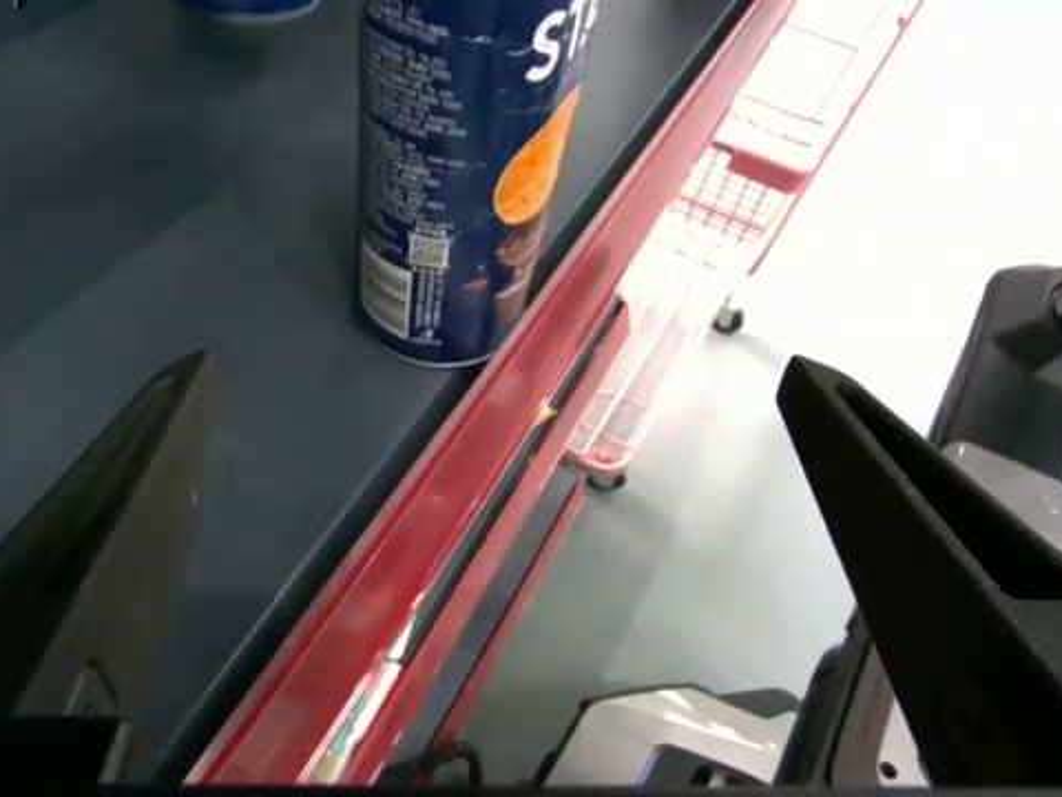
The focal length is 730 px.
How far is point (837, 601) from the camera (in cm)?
128.5
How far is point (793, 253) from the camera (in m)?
1.767
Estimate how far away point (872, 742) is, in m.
0.339
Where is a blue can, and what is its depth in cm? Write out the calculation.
Location: (463, 180)
Endpoints: (359, 183), (554, 183)
Apparent size = 554 − 359 = 195 px
Physical size ≈ 6.1 cm
Depth = focal length × physical size ÷ apparent size = 730 × 6.1 ÷ 195 = 22.8 cm
